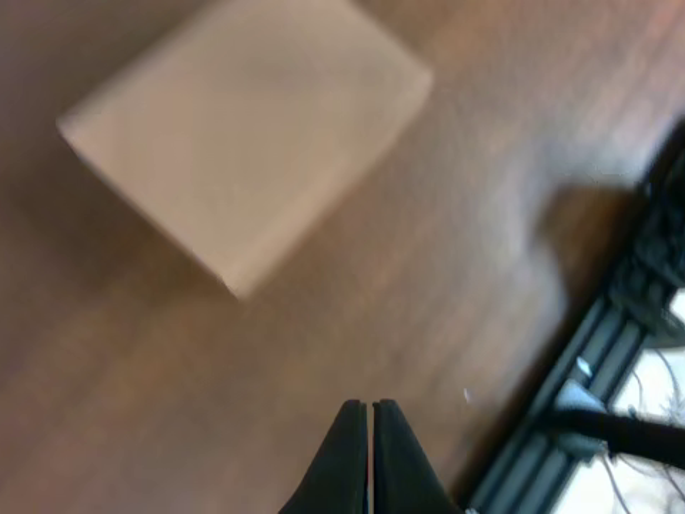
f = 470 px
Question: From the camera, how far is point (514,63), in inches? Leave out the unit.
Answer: 17.5

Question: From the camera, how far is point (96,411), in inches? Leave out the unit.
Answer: 13.7

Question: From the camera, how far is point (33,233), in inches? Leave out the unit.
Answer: 14.5

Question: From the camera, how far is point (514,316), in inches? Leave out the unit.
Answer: 15.4

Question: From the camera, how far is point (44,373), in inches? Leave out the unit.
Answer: 13.7

